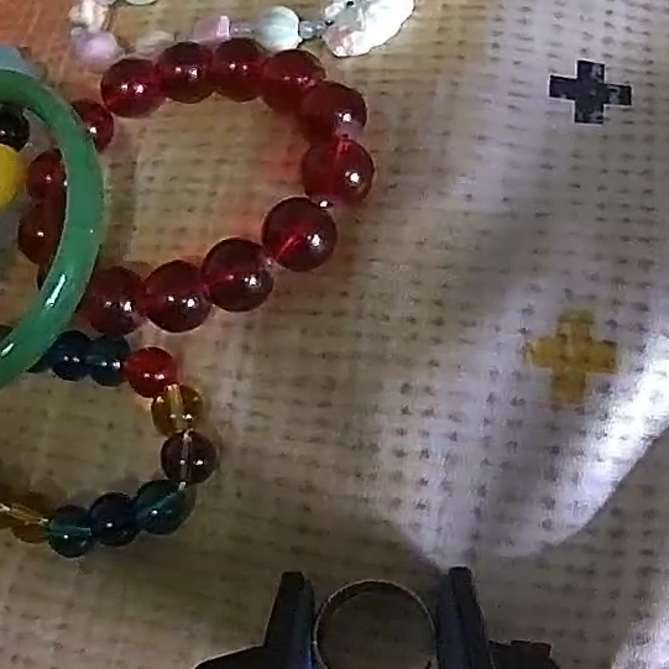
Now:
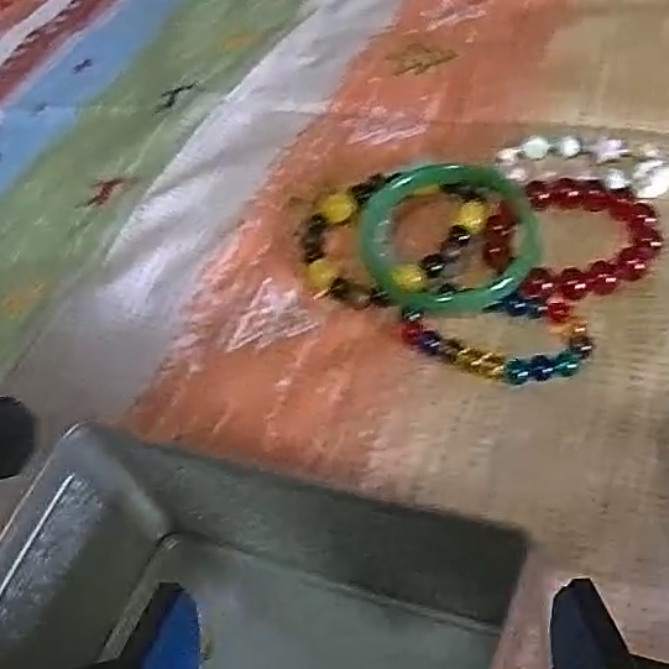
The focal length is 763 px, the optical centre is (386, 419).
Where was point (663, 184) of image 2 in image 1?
[384, 25]
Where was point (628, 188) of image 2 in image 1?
[309, 45]
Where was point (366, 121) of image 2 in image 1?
out of view
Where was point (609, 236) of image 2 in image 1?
[261, 170]
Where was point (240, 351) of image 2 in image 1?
out of view
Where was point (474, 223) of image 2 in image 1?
out of view
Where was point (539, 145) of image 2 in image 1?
out of view
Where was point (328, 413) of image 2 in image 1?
out of view
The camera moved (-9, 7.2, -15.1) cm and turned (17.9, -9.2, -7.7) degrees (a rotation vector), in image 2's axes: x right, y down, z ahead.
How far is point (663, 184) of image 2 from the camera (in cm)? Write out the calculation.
Same point in image 1: (384, 25)
Lens distortion: too large to triangulate
Depth ~ 31.1 cm
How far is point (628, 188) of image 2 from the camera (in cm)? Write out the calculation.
Same point in image 1: (309, 45)
Lens distortion: too large to triangulate
Depth ~ 31.7 cm
